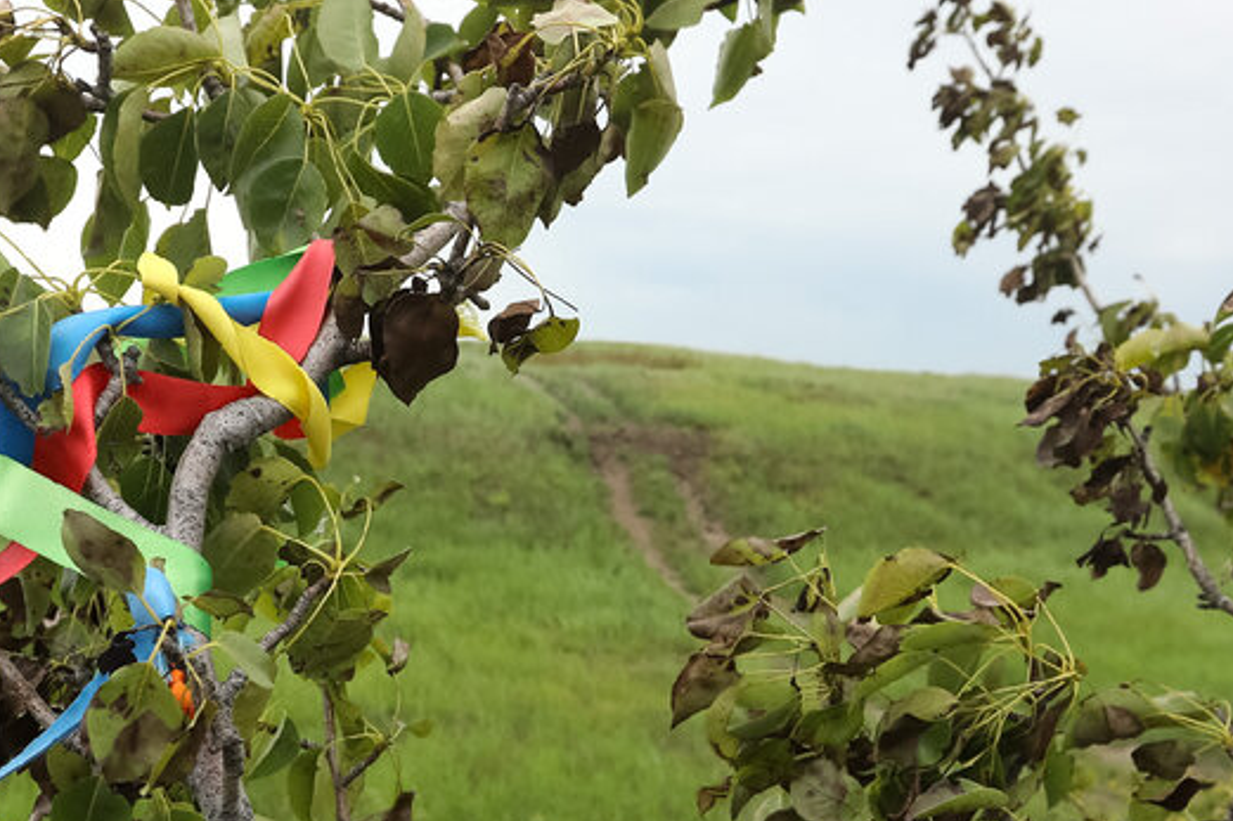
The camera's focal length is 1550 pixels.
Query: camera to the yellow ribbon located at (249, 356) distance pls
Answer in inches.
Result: 26.6
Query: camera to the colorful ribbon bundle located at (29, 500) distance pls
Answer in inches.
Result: 25.8
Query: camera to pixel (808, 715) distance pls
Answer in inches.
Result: 32.8
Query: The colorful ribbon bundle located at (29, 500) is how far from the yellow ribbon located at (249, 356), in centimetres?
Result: 11.2
